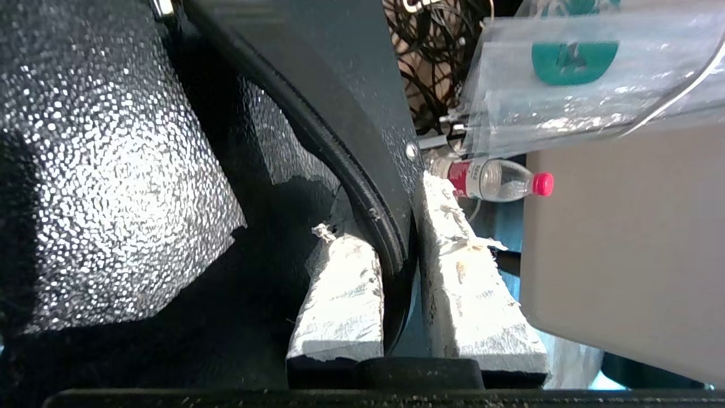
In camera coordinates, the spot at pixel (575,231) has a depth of 59 centimeters.
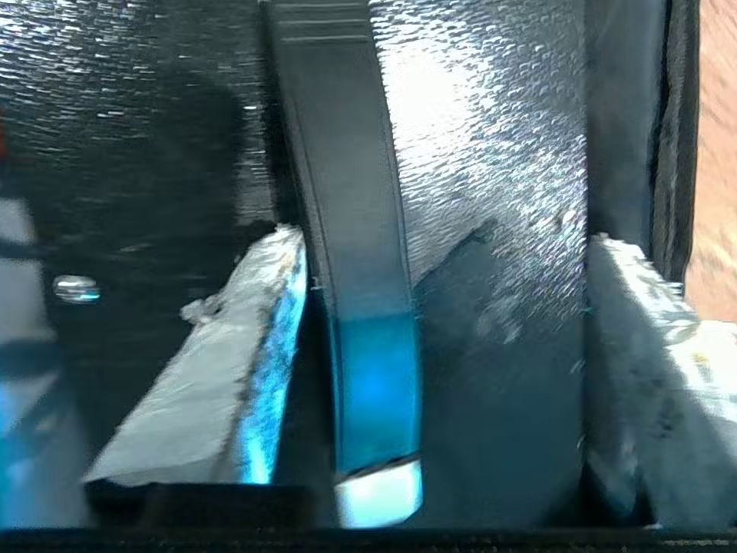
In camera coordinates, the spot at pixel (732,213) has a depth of 32 centimeters.
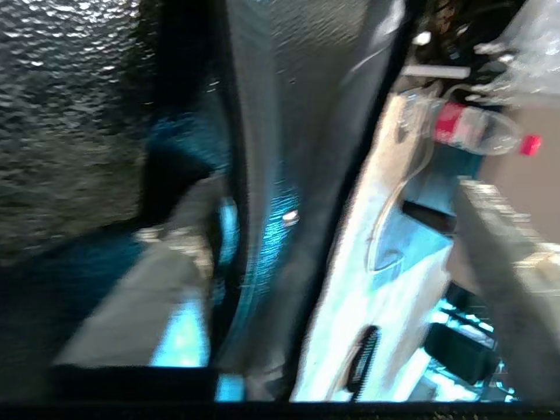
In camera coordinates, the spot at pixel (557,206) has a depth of 59 centimeters.
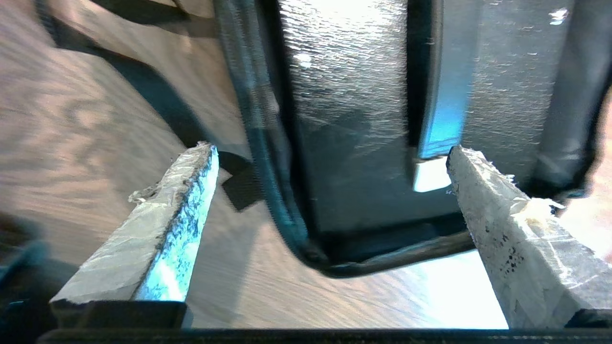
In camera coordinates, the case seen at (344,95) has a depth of 17 centimeters.
